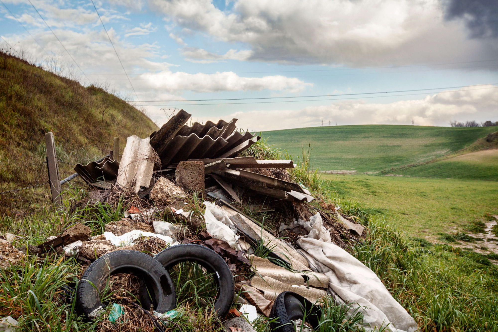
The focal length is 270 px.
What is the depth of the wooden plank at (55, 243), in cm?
301.6
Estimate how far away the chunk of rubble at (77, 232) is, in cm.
310.4
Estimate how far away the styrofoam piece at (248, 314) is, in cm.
270.1
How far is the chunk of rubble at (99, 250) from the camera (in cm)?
286.1
